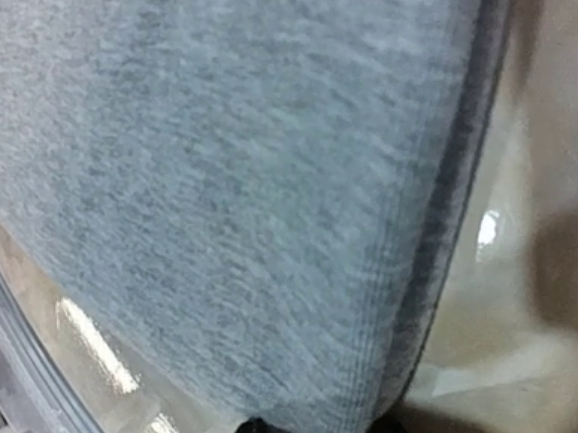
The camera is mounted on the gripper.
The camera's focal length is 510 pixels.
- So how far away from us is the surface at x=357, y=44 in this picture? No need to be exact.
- Measured from the camera, the surface at x=357, y=44 is 64 millimetres away.
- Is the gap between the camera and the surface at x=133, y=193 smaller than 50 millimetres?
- nope
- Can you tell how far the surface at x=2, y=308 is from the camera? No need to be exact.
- In this image, the depth of the surface at x=2, y=308 is roughly 326 millimetres.
